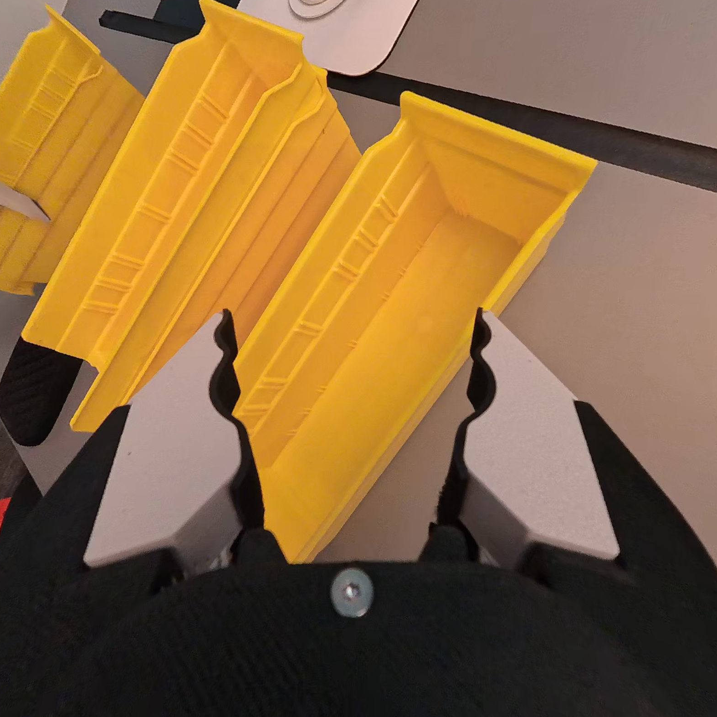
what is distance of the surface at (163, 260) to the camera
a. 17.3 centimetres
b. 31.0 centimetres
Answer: b.
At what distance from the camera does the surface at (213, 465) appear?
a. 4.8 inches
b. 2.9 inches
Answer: b.
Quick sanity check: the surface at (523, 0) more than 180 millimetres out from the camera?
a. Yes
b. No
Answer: a.
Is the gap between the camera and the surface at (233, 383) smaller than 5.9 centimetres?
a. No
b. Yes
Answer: a.
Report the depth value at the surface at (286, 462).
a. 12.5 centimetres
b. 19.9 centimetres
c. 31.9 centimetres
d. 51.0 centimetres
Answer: c.
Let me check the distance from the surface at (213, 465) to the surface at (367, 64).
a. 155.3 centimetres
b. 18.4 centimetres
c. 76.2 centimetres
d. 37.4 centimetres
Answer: d.
